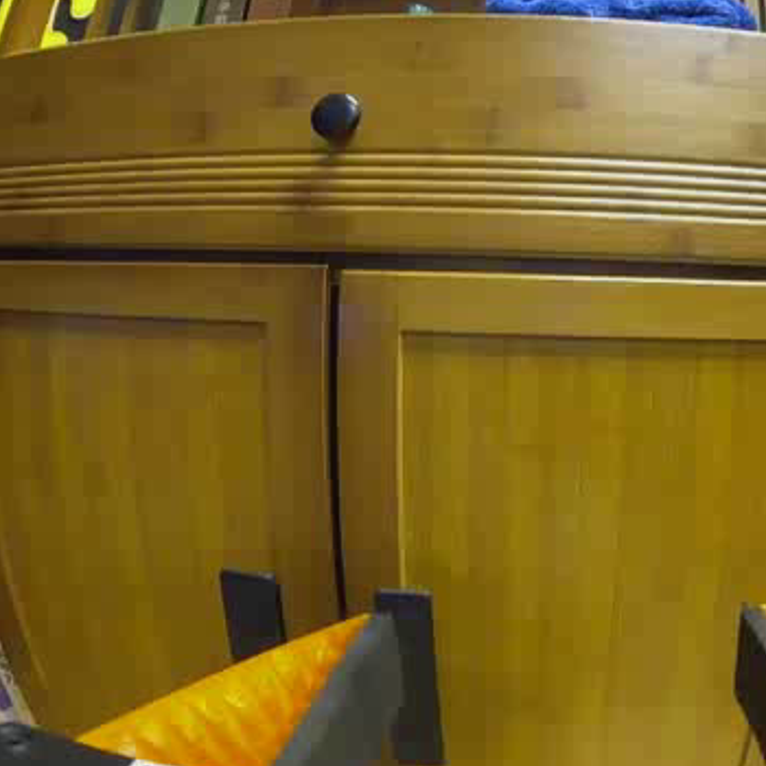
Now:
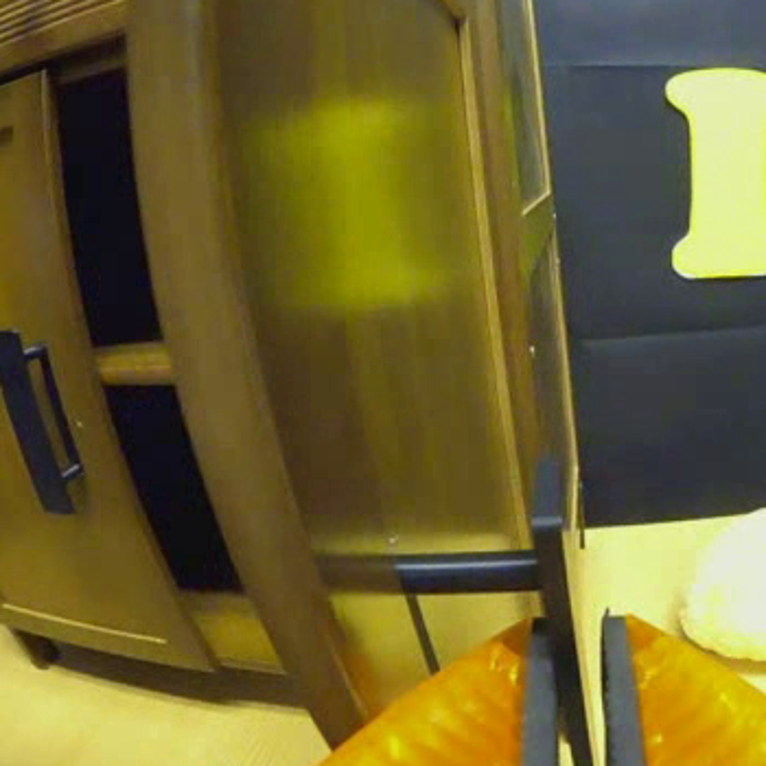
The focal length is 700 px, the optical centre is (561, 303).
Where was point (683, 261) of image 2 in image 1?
hidden
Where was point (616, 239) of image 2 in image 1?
hidden
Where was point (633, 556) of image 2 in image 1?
hidden
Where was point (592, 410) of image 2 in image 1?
hidden
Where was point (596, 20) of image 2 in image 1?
hidden
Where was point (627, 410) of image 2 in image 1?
hidden
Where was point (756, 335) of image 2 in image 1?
out of view
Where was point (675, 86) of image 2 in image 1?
out of view
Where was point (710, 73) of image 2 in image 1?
out of view
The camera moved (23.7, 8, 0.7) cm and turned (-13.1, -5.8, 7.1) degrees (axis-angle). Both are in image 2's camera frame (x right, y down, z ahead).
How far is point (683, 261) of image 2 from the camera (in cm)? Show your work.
Match in image 1: hidden, so can't triangulate
Estimated depth ≈ 97.2 cm
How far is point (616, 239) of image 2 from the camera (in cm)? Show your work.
Match in image 1: hidden, so can't triangulate
Estimated depth ≈ 95.8 cm
